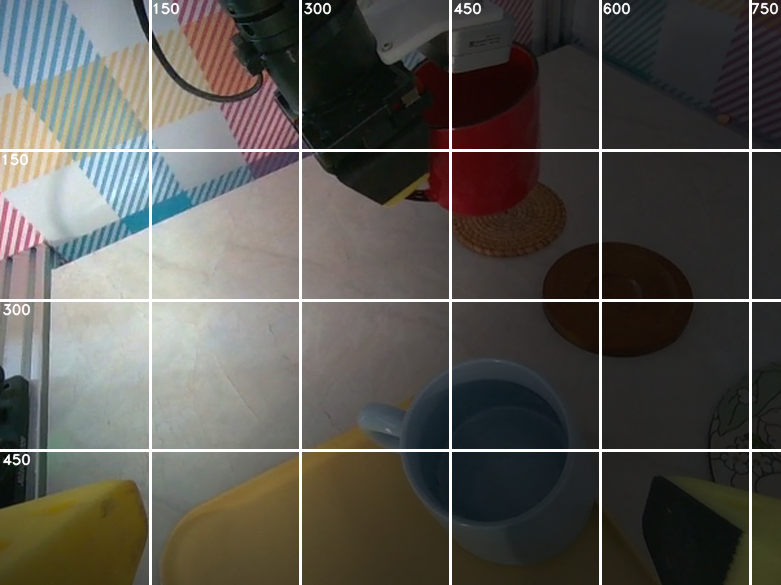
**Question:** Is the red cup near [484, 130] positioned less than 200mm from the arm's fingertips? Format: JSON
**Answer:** {"answer": false}

